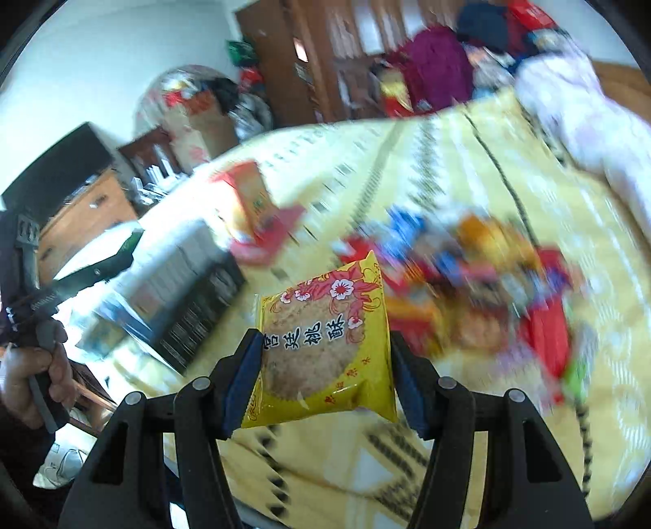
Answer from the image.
Point 389,63 and point 339,113: which of them is farther from the lens?
Answer: Point 339,113
Point 125,346 and point 333,64: which one is nearer to the camera?
Answer: Point 125,346
is point 477,402 closer than 30 mm to the camera
Answer: No
how far away is point 477,402 from point 188,241
Answer: 341 mm
camera to point 336,466 distance pls
Answer: 169 mm
